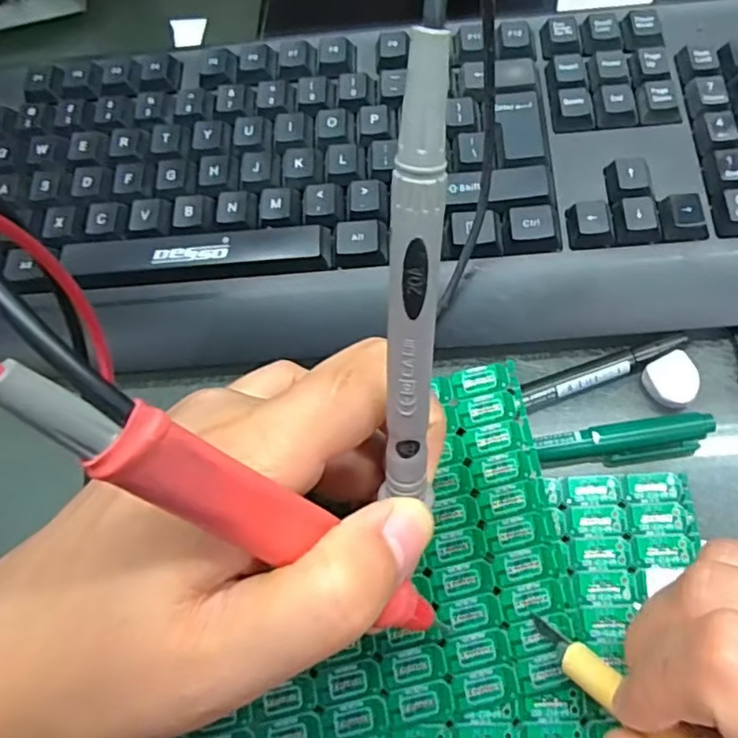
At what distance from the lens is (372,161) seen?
26.3 centimetres

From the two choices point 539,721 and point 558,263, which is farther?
point 558,263

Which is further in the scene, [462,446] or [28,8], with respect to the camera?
[28,8]

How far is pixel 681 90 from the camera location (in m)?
0.243

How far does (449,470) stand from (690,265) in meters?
0.130

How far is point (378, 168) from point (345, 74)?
0.176 ft

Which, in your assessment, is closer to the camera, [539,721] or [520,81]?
[539,721]

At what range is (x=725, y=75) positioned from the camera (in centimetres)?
24.2

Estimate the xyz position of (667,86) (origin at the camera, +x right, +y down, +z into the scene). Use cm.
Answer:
(13.2, -12.5, 24.5)

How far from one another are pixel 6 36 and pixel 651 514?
1.436ft

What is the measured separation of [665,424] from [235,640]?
16.9 cm

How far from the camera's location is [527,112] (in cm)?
25.4

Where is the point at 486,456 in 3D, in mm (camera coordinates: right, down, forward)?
(41, 28, 209)

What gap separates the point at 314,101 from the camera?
27.7cm

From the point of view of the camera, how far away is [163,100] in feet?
0.962

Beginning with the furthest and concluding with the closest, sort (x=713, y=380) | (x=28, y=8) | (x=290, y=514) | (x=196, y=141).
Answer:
(x=28, y=8)
(x=196, y=141)
(x=713, y=380)
(x=290, y=514)

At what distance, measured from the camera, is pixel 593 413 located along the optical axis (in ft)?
0.803

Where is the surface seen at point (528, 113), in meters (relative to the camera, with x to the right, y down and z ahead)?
(0.071, -0.113, 0.254)

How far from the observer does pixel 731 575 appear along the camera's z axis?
0.144 metres

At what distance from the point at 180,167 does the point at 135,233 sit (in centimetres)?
3.5

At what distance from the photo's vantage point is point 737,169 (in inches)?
9.03

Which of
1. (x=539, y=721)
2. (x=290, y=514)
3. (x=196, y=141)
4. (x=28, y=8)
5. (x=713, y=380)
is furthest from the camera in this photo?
(x=28, y=8)

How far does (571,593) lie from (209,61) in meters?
0.271
